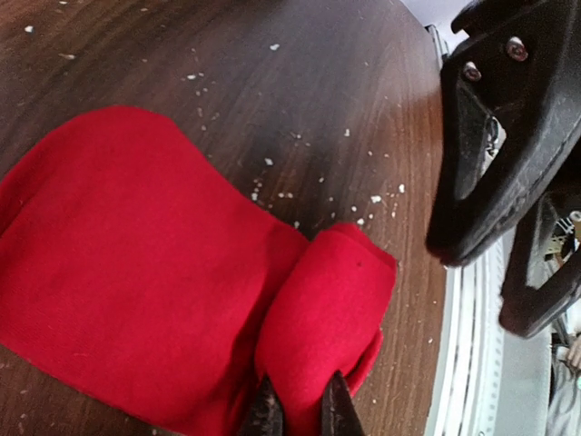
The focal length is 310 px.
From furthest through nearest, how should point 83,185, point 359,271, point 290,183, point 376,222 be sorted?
1. point 376,222
2. point 290,183
3. point 359,271
4. point 83,185

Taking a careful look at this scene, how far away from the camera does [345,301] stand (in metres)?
0.086

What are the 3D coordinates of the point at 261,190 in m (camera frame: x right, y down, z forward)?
(-0.015, -0.014, 0.121)

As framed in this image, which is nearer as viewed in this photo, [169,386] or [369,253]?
[169,386]

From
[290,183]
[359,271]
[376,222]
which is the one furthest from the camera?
[376,222]

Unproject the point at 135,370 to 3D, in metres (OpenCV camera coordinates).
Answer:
(-0.045, 0.039, 0.069)

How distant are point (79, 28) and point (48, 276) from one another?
0.098 m

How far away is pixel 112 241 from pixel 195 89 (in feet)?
0.236

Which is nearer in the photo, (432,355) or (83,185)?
(83,185)

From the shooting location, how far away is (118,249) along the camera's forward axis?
0.246 ft

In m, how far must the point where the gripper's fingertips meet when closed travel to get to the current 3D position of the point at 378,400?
0.063

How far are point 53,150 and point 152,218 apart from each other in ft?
0.124

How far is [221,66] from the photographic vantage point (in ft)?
0.405

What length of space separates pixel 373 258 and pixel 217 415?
70 millimetres

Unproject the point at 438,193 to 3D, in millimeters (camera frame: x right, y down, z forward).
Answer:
(38, -9, 77)

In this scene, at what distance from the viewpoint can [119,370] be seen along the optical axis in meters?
0.067

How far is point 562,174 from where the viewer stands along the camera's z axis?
0.286 ft

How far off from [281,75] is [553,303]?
15.4 centimetres

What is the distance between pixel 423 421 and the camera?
0.150m

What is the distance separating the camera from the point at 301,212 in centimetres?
13.1

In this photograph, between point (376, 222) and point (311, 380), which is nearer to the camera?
point (311, 380)

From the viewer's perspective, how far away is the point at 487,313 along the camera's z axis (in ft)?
0.752

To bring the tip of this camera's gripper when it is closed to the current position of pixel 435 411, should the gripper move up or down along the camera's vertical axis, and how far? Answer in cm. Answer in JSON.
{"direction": "down", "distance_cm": 6.7}

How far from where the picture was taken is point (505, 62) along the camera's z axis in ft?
0.222

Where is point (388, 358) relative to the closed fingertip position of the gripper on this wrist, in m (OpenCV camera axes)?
(0.045, 0.015, 0.049)

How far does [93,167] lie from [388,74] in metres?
0.237

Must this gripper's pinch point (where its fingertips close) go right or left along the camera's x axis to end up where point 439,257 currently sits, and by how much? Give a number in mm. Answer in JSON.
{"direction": "right", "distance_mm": 32}
